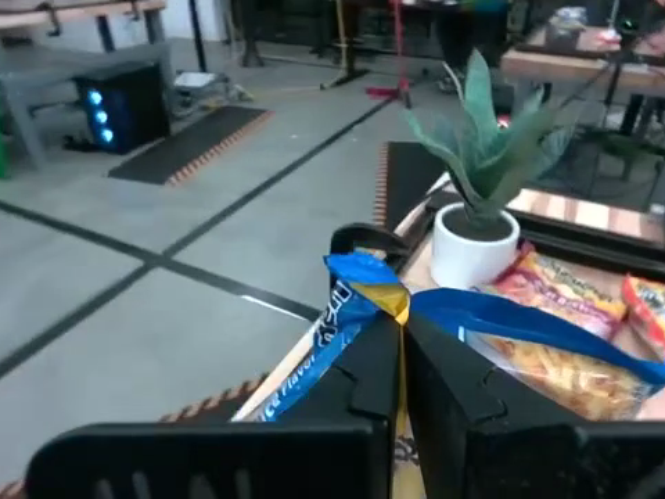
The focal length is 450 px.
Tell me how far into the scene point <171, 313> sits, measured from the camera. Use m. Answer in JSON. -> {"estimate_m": 1.59}
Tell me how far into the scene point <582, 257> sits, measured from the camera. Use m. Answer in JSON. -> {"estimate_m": 0.50}
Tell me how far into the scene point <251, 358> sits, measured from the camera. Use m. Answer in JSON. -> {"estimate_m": 1.39}
